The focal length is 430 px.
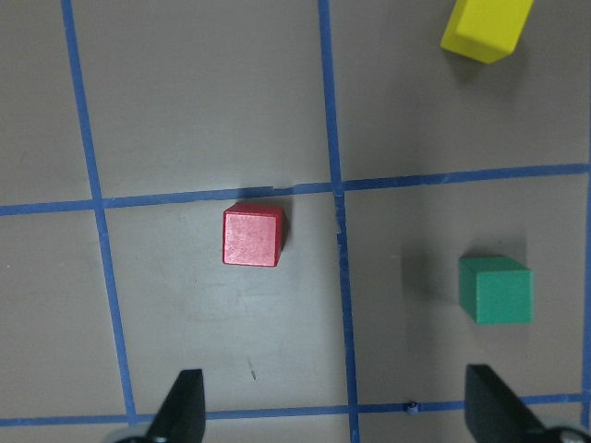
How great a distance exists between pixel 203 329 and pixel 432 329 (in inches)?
9.29

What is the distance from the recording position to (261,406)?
0.460 meters

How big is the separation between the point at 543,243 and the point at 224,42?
36.0 cm

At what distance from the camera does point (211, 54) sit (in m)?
0.401

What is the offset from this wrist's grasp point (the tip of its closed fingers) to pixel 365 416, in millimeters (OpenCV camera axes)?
(59, 149, 296)

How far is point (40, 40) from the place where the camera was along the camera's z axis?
0.405m

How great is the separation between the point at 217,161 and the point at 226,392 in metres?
0.245

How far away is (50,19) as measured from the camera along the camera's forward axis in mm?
401

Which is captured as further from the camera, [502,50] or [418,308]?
[418,308]

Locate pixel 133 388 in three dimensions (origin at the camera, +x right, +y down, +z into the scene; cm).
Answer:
(-17.8, 17.8, 46.2)

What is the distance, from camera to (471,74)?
394 mm

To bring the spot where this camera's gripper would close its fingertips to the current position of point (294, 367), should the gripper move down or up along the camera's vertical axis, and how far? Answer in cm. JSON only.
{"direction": "down", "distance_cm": 9.5}

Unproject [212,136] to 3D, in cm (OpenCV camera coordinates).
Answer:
(-8.2, -8.4, 41.3)

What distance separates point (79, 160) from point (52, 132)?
0.122ft

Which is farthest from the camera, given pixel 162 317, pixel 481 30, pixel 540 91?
pixel 162 317

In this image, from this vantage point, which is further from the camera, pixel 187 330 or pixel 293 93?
pixel 187 330

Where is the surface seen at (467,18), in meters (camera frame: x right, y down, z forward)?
(0.135, -0.163, 0.341)

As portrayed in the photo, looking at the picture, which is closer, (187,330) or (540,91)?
(540,91)

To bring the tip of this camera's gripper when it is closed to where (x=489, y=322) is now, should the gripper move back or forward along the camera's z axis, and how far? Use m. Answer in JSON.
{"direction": "forward", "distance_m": 0.221}

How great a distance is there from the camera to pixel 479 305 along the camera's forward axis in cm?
37.9

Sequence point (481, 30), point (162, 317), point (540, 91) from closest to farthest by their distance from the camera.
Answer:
point (481, 30) → point (540, 91) → point (162, 317)

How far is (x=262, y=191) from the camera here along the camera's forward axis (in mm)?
421

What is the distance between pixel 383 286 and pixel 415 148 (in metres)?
0.140

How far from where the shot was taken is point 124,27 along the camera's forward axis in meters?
0.400

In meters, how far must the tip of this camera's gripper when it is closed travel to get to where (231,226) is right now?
0.231

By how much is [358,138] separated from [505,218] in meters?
0.162

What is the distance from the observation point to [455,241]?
1.378 feet
